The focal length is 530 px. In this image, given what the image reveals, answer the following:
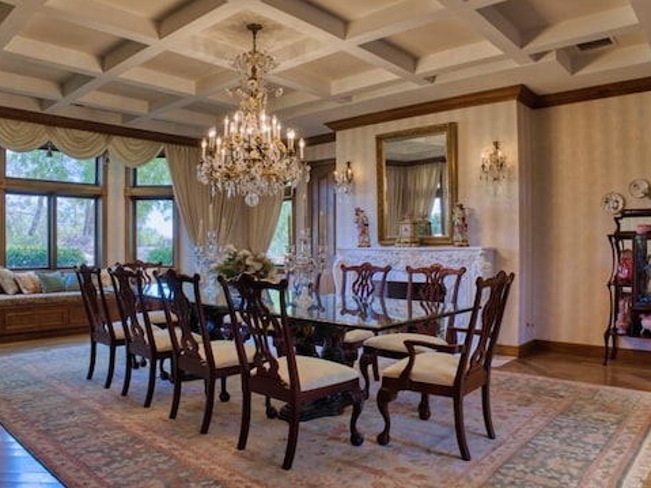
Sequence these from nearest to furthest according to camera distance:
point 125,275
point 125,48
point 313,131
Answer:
point 125,275, point 125,48, point 313,131

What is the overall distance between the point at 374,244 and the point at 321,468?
4110mm

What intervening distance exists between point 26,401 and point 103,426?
0.94 m

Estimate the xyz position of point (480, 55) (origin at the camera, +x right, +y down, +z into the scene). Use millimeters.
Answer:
(1386, -1690, 4770)

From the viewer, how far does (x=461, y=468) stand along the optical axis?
8.85 feet

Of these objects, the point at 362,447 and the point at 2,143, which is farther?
the point at 2,143

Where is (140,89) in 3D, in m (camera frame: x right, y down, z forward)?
(-2.12, -1.78, 6.05)

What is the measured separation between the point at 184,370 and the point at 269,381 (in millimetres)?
887

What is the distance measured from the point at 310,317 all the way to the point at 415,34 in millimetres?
2767

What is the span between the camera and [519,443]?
303 centimetres

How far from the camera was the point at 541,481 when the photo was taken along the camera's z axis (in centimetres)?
254

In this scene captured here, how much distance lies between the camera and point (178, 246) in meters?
8.35

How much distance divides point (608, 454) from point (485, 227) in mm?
3150

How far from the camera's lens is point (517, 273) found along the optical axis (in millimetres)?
5540

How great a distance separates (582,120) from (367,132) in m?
2.44

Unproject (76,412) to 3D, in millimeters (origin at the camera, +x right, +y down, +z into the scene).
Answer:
(-1710, 1159, 3568)

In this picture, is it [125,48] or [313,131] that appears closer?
[125,48]

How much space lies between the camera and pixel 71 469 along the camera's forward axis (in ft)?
8.65

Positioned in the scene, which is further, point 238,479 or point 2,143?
point 2,143

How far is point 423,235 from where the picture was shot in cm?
613

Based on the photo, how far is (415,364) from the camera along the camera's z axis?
119 inches

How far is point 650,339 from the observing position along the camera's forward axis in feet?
16.7

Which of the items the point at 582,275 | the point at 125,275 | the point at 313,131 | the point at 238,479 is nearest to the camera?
the point at 238,479
